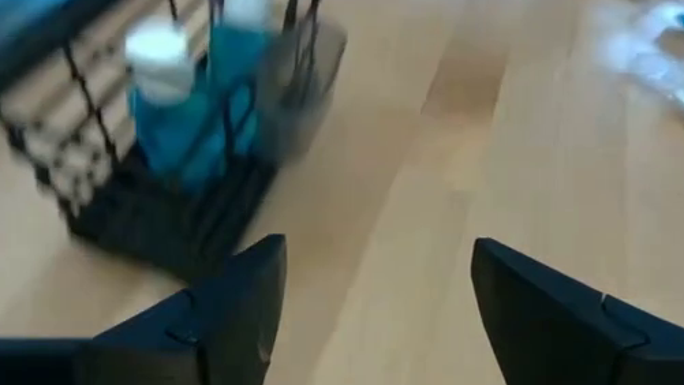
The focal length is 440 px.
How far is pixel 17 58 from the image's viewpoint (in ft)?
0.874

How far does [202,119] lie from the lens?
19.1 centimetres

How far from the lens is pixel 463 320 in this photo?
0.734 ft

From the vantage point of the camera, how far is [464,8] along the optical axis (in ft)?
1.219

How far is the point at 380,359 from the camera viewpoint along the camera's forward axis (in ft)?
0.685

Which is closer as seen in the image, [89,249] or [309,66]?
[309,66]

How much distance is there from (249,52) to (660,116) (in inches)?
11.91

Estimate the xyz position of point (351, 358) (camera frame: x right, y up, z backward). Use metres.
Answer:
(0.004, -0.077, -0.208)

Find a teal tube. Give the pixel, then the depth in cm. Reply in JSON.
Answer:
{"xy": [190, 105], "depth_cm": 18.3}

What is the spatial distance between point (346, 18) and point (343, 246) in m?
0.199

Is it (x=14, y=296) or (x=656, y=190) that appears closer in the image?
(x=14, y=296)

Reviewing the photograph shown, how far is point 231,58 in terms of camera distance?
213 mm

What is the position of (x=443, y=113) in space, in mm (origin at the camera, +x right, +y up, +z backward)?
(69, 54, -301)

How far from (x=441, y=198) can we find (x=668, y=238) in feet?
0.456

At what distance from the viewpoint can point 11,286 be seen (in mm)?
207

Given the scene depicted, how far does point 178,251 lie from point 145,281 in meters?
0.025

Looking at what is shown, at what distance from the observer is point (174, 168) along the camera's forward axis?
0.205 m

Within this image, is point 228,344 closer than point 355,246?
Yes
